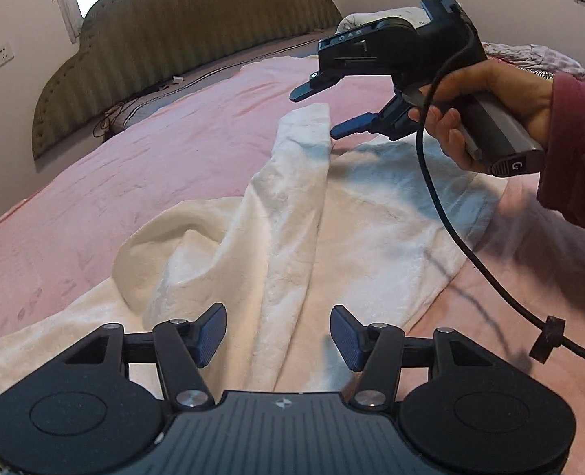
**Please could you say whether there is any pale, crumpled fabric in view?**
Yes, there is.

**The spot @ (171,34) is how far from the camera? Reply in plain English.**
The camera is separated from the spot @ (171,34) by 44.8 inches.

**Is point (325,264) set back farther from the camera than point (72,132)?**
nope

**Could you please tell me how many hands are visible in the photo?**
One hand is visible in the photo.

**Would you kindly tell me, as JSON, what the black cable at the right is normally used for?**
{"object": "black cable", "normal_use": "carrying electrical power or data signals"}

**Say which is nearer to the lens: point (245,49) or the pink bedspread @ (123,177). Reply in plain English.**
Point (245,49) and the pink bedspread @ (123,177) differ in depth, and the closer of them is the pink bedspread @ (123,177).

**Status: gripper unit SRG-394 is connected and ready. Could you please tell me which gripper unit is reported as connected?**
The connected gripper unit is SRG-394.

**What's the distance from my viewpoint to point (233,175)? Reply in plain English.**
By my estimate, point (233,175) is 11.8 inches from the camera.

